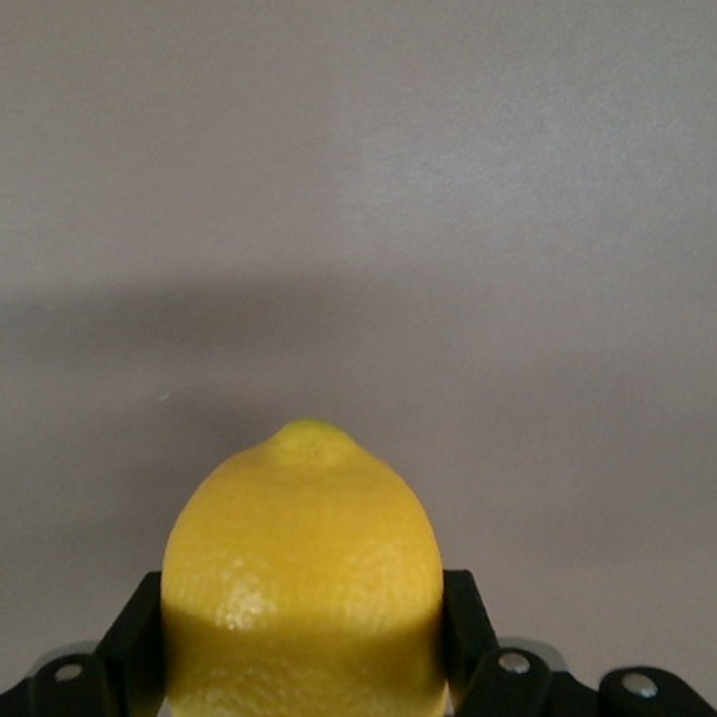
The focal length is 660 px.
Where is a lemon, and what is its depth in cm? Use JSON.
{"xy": [301, 594], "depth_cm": 12.1}
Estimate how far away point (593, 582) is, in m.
0.287
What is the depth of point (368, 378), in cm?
27.2
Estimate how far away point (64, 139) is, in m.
0.257
